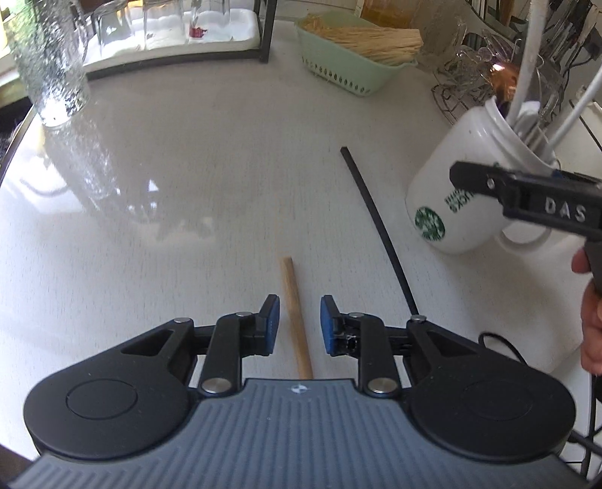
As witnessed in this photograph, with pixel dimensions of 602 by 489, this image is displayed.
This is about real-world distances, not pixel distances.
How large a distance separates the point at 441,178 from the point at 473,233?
0.05 meters

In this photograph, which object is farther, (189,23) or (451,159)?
(189,23)

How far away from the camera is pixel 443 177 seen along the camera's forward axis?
0.615 ft

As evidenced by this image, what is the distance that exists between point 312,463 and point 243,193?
202 mm

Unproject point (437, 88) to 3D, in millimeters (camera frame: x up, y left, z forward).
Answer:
(236, -217, 366)

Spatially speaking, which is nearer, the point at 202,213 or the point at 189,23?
the point at 202,213

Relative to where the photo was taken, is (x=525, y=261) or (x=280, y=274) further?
(x=525, y=261)

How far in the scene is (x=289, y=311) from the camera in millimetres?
186

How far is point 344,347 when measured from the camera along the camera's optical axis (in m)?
0.10

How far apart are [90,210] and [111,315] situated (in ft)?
0.30

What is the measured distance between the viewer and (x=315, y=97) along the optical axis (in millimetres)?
291

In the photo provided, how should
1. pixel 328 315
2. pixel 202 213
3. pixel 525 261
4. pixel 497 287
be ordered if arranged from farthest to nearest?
pixel 525 261 > pixel 497 287 > pixel 202 213 > pixel 328 315

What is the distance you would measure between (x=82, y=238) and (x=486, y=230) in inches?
12.37

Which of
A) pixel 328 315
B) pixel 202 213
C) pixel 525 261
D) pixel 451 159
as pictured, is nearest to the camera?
pixel 328 315

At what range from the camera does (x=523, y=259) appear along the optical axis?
0.25 metres

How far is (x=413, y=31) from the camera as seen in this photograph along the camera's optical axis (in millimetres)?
246

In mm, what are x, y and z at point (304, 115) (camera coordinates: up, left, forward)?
(125, -3, 272)

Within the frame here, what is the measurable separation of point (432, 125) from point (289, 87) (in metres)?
0.18

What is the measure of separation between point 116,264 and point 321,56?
289mm

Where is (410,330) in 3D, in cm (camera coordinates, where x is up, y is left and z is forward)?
(-3.2, -3.7, 8.8)

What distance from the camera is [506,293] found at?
0.23m

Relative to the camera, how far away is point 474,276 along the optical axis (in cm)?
22.8

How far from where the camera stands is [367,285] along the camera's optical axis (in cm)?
20.5
